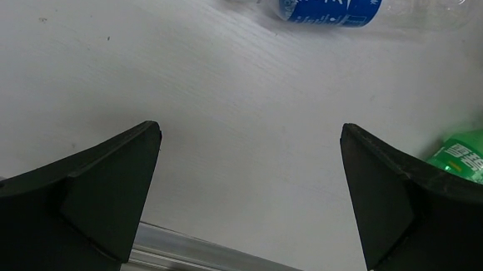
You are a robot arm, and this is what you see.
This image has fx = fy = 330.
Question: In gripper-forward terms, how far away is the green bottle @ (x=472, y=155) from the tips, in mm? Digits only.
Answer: 75

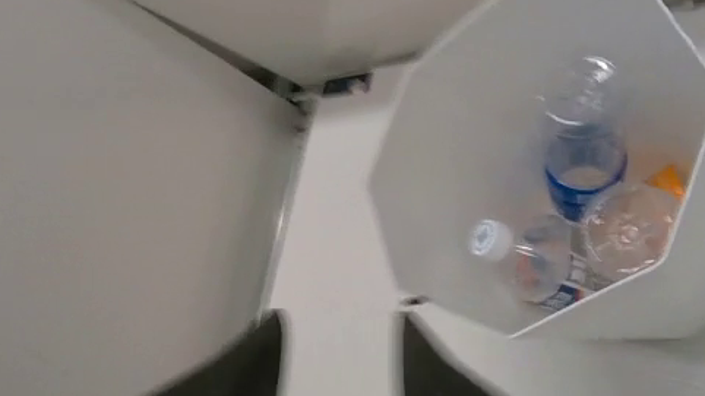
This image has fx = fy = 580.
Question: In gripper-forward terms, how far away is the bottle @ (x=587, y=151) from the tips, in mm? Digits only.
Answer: 240

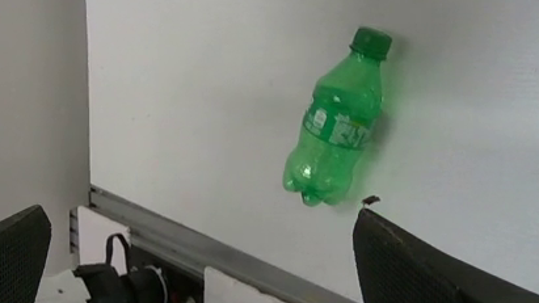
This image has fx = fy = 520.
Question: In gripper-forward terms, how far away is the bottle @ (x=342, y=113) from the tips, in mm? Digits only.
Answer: 212

